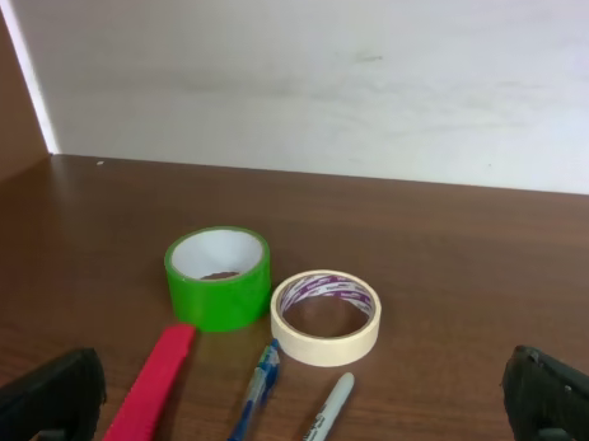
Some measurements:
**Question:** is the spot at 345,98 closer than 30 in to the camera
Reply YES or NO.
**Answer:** YES

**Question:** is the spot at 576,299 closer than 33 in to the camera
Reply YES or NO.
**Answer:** YES

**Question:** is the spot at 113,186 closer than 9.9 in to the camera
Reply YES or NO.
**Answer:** NO

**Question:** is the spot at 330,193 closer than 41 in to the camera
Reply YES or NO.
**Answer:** YES

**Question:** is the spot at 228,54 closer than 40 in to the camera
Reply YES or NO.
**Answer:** YES

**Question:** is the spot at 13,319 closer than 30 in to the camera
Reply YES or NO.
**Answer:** YES

